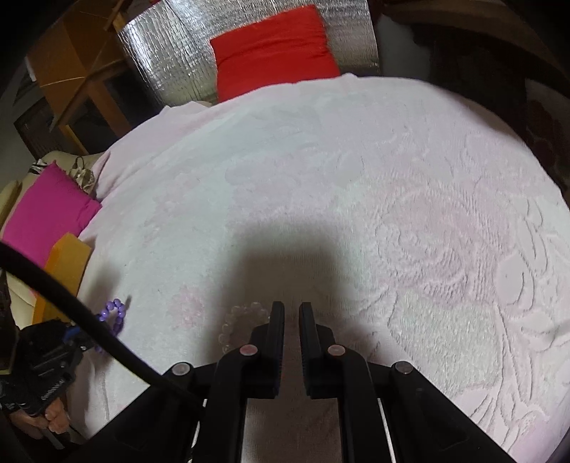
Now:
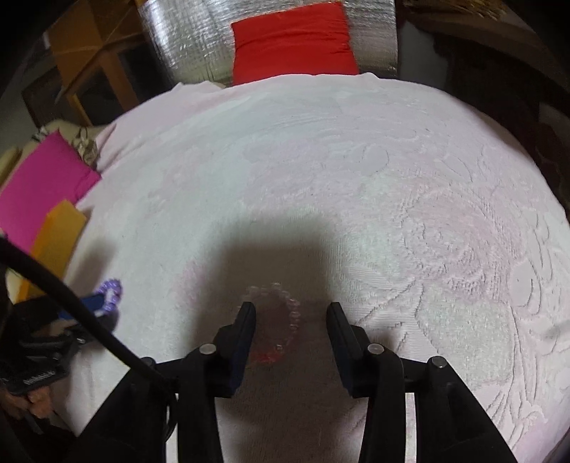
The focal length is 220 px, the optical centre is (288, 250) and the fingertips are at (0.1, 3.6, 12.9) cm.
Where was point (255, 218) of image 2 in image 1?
[235, 242]
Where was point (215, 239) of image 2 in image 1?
[203, 264]
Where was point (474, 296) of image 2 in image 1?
[454, 299]
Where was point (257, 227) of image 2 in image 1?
[237, 250]
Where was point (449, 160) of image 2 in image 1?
[428, 157]
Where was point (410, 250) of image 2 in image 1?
[384, 259]
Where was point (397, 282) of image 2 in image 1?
[370, 292]
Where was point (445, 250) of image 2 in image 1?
[423, 254]
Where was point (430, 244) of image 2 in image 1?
[406, 249]
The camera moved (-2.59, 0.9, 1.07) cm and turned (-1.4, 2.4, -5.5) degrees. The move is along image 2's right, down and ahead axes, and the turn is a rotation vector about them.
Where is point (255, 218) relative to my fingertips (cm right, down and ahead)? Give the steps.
Same point in image 1: (235, 242)
Lens distortion: small
Without the rotation = (235, 242) rotated by (1.4, -2.4, 5.5) degrees = (226, 231)
Shift in x = 226 − 255 = -29 px
Pixels from centre = 226 − 288 = -62 px
Depth = (focal length × move right − pixels from centre × move ahead) ÷ shift = (220 × (-2.59) − (-62) × 1.07) ÷ (-29) = (-569.8 − (-66.34)) ÷ (-29) = -503.46 ÷ (-29) = 17.4 cm
Right of the camera = (x − centre x) × depth ÷ focal length = (255 − 288) × 17.4 ÷ 220 = -2.6 cm
Down from the camera = (y − centre y) × depth ÷ focal length = (218 − 250) × 17.4 ÷ 220 = -2.5 cm
From the fingertips = (right, down, depth) − fingertips = (-2.6, -2.5, 17.4) − (0.1, 3.6, 12.9) = (-2.7, -6.1, 4.5) cm
Between the fingers? no
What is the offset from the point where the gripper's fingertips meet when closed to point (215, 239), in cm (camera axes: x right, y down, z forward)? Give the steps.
Same point in image 1: (203, 264)
Lens distortion: too large to triangulate
Depth ≈ 17.5 cm
Right of the camera ≈ -6.1 cm
Down from the camera ≈ -0.9 cm
From the fingertips = (right, down, depth) − fingertips = (-6.1, -0.9, 17.5) − (0.1, 3.6, 12.9) = (-6.2, -4.5, 4.6) cm
Between the fingers? no
